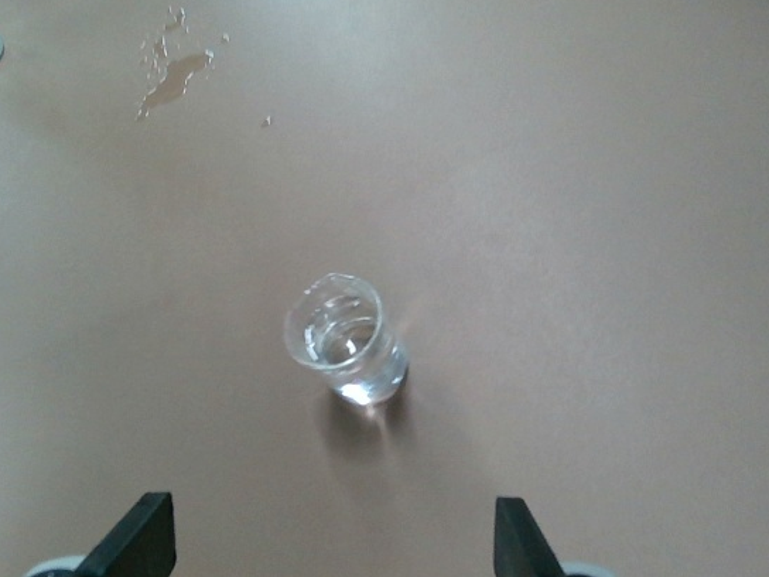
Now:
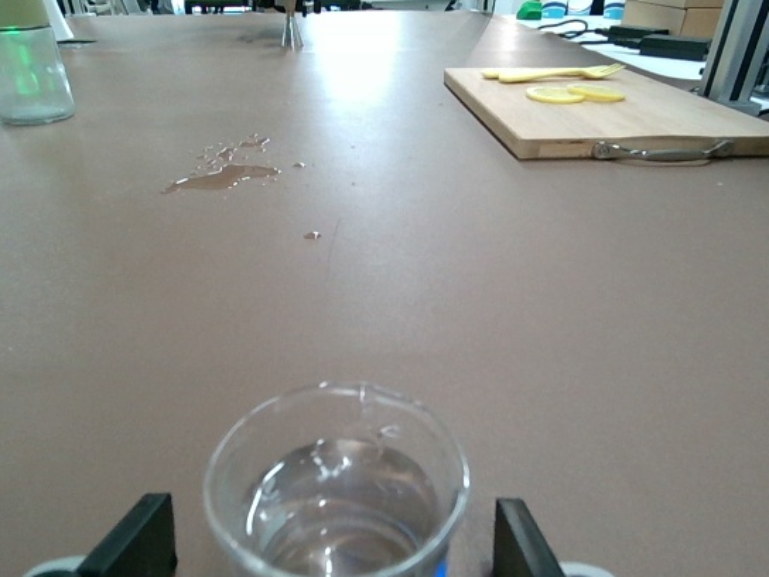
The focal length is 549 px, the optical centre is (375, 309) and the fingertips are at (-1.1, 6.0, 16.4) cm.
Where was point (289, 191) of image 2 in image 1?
[230, 79]
